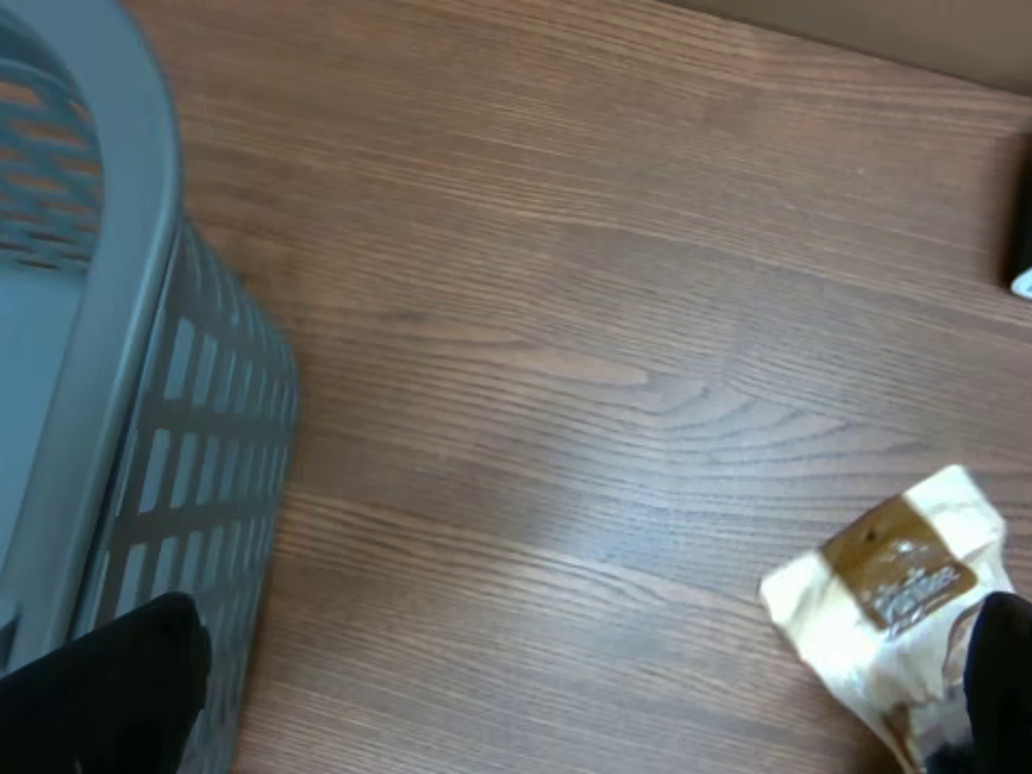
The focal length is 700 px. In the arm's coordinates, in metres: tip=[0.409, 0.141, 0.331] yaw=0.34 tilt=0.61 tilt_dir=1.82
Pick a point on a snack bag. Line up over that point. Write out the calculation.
Snack bag: pixel (876, 600)
Going straight down, the gripper lands at: (516, 526)
Error right in the image ≈ 0.213 m
Error up in the image ≈ -0.042 m
Image right, in the arm's axes = (cos(yaw), sin(yaw)) = (cos(0.34), sin(0.34)) = (0.943, 0.333)
Image up, in the arm's axes = (-sin(yaw), cos(yaw)) = (-0.333, 0.943)
Move = error right × image right + error up × image up = 0.213 × (0.943, 0.333) + (-0.042) × (-0.333, 0.943) = (0.215, 0.031) m
Goal = tip + move = (0.409, 0.141) + (0.215, 0.031) = (0.624, 0.172) m
Distance to move = √(0.215² + 0.031²) = 0.217 m
Lined up already (within 0.02 m)? 0.217 ≥ 0.02, so no
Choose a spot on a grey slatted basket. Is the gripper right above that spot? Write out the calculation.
Grey slatted basket: pixel (78, 364)
Going straight down, the gripper lands at: (516, 526)
Error right in the image ≈ -0.102 m
Error up in the image ≈ 0.047 m
Image right, in the arm's axes = (cos(yaw), sin(yaw)) = (cos(0.34), sin(0.34)) = (0.943, 0.333)
Image up, in the arm's axes = (-sin(yaw), cos(yaw)) = (-0.333, 0.943)
Move = error right × image right + error up × image up = -0.102 × (0.943, 0.333) + 0.047 × (-0.333, 0.943) = (-0.112, 0.010) m
Goal = tip + move = (0.409, 0.141) + (-0.112, 0.010) = (0.297, 0.151) m
Distance to move = √((-0.112)² + 0.010²) = 0.112 m
Lined up (within 0.02 m)? 0.112 ≥ 0.02, so no
